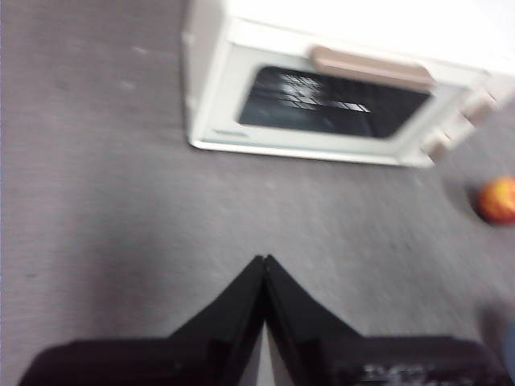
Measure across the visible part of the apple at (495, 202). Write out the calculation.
Real size ≈ 7.0 cm
Opposite edges: (495, 178), (495, 223)
Size in pixels = 223 - 178 = 45 px
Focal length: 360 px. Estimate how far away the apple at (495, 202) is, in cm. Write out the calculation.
Depth = focal length * real size / size in pixels = 360 * 7.0 / 45 = 56.0 cm
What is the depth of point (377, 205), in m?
0.52
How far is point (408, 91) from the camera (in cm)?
41.7
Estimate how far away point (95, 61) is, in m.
0.50
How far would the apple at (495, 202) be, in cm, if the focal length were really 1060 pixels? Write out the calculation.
Depth = focal length * real size / size in pixels = 1060 * 7.0 / 45 = 164.9 cm
